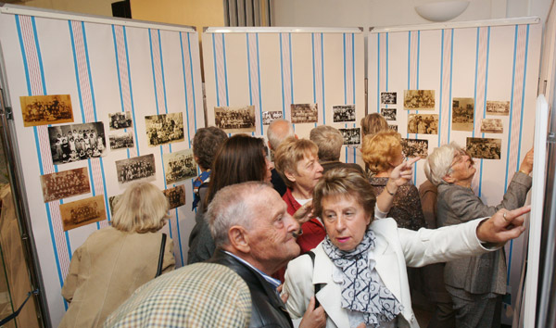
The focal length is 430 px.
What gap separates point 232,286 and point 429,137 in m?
3.58

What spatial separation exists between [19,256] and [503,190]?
13.2 feet

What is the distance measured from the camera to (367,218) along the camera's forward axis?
6.91 feet

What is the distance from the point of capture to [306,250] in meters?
2.58

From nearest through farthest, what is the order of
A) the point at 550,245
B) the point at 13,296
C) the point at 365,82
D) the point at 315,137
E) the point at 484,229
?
the point at 550,245 < the point at 484,229 < the point at 13,296 < the point at 315,137 < the point at 365,82

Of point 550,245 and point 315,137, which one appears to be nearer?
point 550,245

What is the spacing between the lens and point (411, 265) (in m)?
2.11

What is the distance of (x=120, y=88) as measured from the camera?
3488 millimetres

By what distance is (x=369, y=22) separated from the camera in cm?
582

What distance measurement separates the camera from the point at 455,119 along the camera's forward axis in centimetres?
416

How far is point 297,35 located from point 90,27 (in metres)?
2.05

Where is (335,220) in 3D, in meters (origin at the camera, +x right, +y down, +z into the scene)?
(0.28, 0.27, 2.04)

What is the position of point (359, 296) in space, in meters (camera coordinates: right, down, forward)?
(0.37, 0.61, 1.96)

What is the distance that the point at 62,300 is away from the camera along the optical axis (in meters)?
3.12

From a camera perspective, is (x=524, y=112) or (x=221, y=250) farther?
(x=524, y=112)

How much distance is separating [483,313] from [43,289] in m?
3.17

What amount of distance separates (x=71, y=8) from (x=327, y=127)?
22.1 feet

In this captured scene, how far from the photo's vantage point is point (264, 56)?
4.39 m

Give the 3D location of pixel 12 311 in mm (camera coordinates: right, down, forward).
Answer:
(-1508, 840, 2416)

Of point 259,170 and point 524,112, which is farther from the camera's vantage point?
point 524,112

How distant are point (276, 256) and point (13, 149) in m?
2.14

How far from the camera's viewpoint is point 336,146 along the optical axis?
3.57m

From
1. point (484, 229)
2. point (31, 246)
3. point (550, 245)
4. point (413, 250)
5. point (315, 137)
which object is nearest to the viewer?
point (550, 245)
